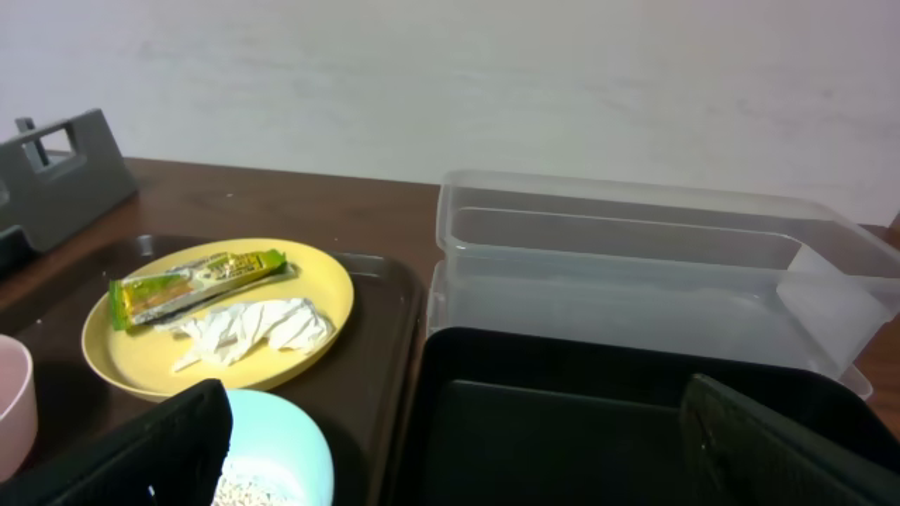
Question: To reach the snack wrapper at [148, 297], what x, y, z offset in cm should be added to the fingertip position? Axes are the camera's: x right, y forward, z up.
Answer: (-22.7, 25.1, -0.1)

